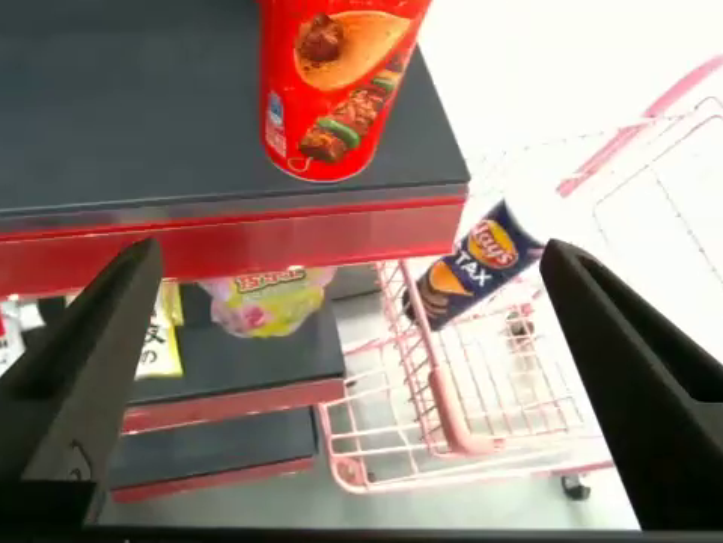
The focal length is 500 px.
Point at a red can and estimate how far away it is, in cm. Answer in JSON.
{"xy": [338, 42], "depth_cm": 17.3}
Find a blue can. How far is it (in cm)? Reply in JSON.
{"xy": [499, 249], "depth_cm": 43.2}
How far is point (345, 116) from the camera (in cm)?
20.6
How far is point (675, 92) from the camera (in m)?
0.555
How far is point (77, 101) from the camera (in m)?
0.260
